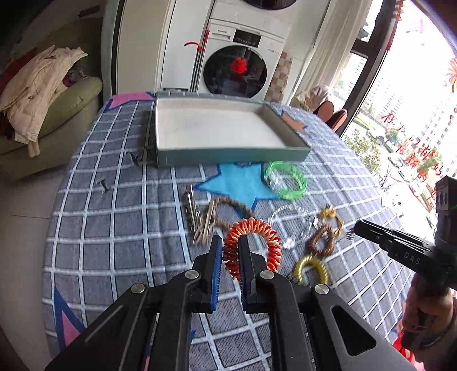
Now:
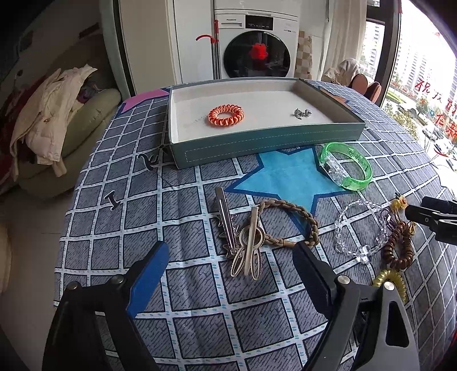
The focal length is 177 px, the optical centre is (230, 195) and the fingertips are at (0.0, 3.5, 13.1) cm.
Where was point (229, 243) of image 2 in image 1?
[193, 223]
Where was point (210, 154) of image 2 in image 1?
[183, 160]
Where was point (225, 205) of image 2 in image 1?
[192, 197]
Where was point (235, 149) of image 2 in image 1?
[202, 158]
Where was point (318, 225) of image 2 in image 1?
[255, 218]
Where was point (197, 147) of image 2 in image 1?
[175, 154]
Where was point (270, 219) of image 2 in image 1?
[221, 210]
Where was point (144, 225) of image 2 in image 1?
[131, 206]
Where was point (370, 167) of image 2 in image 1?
[305, 183]
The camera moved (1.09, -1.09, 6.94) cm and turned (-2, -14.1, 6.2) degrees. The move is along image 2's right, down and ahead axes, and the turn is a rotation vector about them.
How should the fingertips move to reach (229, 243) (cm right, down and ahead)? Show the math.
Same point in image 1: (193, 223)
Lens distortion: small
Corrected for the turn = (193, 223) rotated by (2, 14.1, -6.2) degrees = (240, 218)
Parallax in y = 218 − 243 = -25 px
Pixels from centre = 218 − 195 = 23 px
Depth = (focal length × move down − pixels from centre × move ahead) / parallax = (177 × (-1.09) − 23 × 6.94) / (-25) = (-192.93 − 159.62) / (-25) = -352.55 / (-25) = 14.1 cm
Right of the camera ≈ 0.0 cm
Down from the camera ≈ 4.0 cm
From the fingertips = (right, down, depth) − fingertips = (0.0, 4.0, 14.1) − (0.0, 3.5, 13.1) = (0.0, 0.5, 1.0) cm
Between the fingers? maybe
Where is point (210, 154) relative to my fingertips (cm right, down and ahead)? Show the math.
Same point in image 1: (183, 160)
Lens distortion: too large to triangulate
Estimated depth ≈ 18.5 cm
Right of the camera = (x − centre x) × depth / focal length = (210 − 230) × 18.5 / 177 = -2.1 cm
Down from the camera = (y − centre y) × depth / focal length = (154 − 195) × 18.5 / 177 = -4.3 cm
From the fingertips = (right, down, depth) − fingertips = (-2.1, -4.3, 18.5) − (0.0, 3.5, 13.1) = (-2.1, -7.8, 5.4) cm
Between the fingers? no
